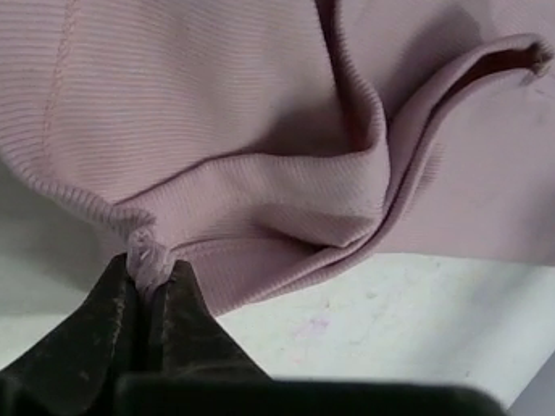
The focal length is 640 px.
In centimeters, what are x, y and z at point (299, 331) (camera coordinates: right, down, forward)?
(0.9, 5.7, 29.8)

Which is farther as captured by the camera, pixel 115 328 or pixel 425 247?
pixel 425 247

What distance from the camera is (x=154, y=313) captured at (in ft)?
0.365

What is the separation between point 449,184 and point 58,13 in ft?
0.740

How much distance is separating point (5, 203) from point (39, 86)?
32mm

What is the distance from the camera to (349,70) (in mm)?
190

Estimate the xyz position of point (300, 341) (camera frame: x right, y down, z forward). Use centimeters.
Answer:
(1.0, 6.3, 30.6)

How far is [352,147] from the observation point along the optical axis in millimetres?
207

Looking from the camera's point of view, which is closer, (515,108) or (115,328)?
(115,328)

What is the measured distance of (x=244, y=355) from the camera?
9.0 centimetres

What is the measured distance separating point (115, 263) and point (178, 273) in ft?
0.051

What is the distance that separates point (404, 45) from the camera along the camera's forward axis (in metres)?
0.220

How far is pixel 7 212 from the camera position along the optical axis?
0.144 m

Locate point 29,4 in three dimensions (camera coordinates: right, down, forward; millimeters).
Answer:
(-48, -40, 118)

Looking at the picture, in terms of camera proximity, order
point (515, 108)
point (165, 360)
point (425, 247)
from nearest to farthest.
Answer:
point (165, 360) < point (515, 108) < point (425, 247)

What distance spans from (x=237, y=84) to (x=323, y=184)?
0.040m

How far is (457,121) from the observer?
279 mm

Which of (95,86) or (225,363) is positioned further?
(95,86)

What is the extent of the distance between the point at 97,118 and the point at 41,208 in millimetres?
28

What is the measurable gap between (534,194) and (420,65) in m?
0.196

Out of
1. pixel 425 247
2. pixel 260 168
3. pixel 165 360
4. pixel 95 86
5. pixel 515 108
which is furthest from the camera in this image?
pixel 425 247

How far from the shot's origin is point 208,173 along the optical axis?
0.179 m

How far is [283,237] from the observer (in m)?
0.211
